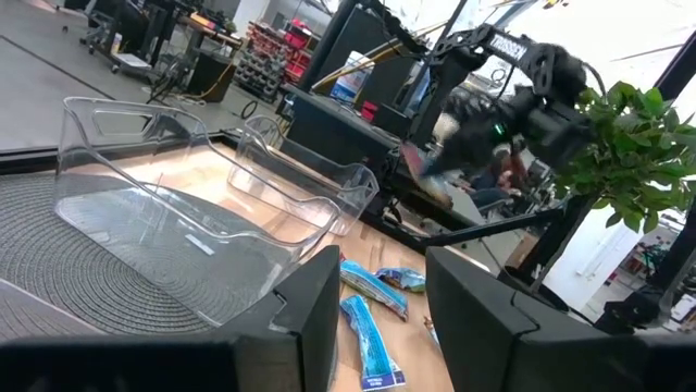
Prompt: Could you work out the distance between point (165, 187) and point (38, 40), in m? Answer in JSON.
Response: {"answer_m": 3.113}

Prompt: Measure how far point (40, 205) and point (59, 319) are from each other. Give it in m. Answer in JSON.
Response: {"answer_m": 0.119}

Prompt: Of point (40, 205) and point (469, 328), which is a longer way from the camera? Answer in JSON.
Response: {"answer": "point (40, 205)"}

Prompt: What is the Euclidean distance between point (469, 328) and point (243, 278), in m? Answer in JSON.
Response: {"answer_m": 0.281}

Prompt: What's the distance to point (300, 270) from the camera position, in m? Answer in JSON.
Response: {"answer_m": 0.086}

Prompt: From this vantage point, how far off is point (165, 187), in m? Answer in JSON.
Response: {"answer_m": 0.392}

